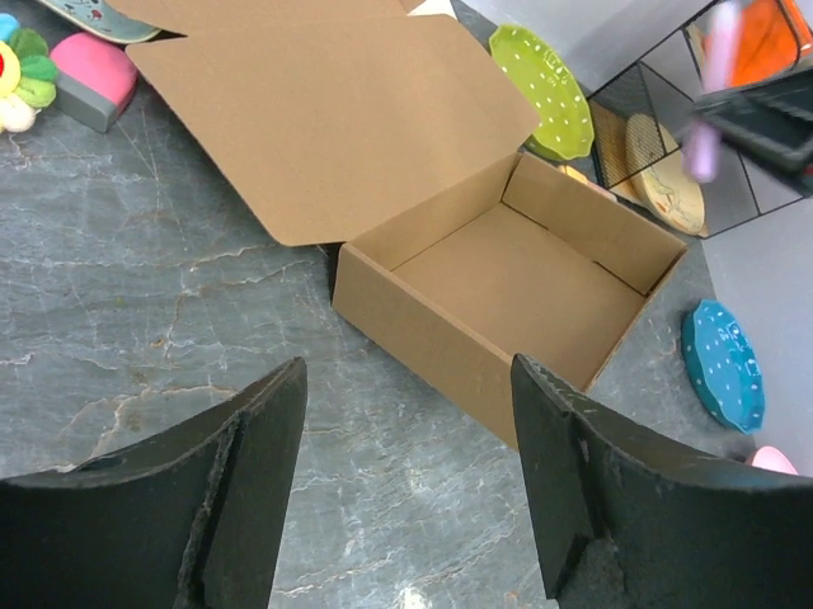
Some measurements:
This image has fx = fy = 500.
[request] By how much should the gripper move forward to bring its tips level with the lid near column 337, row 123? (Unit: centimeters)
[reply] ~26.2 cm
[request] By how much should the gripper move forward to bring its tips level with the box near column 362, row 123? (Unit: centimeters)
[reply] ~27.7 cm
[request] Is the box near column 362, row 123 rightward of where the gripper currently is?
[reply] No
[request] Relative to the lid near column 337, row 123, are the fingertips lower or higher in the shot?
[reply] Lower
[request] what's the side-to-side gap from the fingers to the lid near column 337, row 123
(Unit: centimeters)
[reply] Left: 5.5 cm
